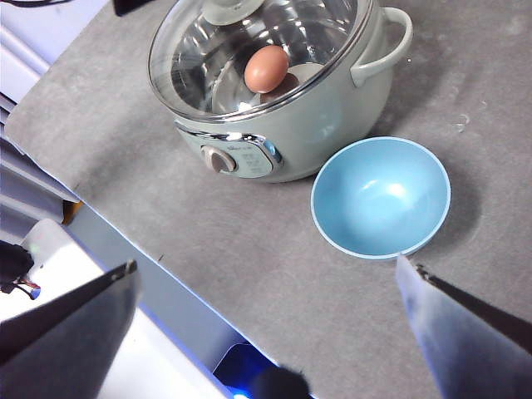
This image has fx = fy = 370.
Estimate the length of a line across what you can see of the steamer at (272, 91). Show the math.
True size ≈ 24.3 cm
Opposite edges: (154, 91), (389, 91)
Apparent size = 389 - 154 = 235 px
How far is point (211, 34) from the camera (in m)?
0.454
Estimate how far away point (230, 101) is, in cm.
48.0
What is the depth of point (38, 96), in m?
0.741
